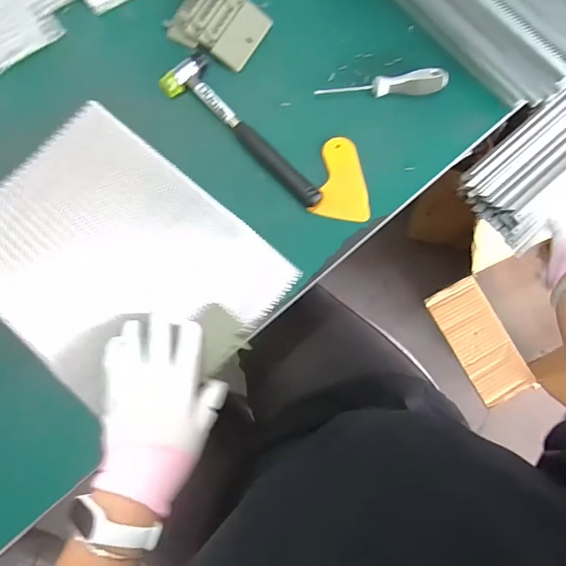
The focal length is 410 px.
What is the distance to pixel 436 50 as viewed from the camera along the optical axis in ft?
1.70

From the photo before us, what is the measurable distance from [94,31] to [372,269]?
2.981ft

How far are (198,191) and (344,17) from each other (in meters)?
0.31

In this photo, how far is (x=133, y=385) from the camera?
15.56 inches

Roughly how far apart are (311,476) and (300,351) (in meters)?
0.26

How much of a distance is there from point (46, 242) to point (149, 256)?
11.5 cm

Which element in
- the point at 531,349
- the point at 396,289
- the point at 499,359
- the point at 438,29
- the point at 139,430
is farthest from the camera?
the point at 396,289

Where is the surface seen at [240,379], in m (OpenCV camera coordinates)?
(-0.071, 0.161, 0.678)

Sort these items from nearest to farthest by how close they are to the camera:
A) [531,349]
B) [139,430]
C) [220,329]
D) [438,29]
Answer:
[139,430] < [220,329] < [438,29] < [531,349]

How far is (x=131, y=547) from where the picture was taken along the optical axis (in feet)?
1.08

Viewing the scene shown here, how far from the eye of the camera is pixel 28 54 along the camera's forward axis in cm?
51.4

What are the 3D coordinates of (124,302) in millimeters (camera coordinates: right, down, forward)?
(-183, 23, 471)

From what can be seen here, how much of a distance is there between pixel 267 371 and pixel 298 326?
0.261 feet

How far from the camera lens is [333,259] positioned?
1.518ft

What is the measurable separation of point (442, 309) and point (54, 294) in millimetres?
665

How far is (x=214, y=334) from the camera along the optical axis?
43.8 cm

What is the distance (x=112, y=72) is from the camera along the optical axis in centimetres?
53.5

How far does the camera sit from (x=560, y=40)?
0.41 meters

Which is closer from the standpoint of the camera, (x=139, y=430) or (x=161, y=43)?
(x=139, y=430)

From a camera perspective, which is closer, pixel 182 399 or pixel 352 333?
pixel 182 399

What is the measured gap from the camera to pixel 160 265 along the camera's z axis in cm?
47.9

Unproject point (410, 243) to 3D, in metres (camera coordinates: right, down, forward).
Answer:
(0.356, -0.110, 1.144)
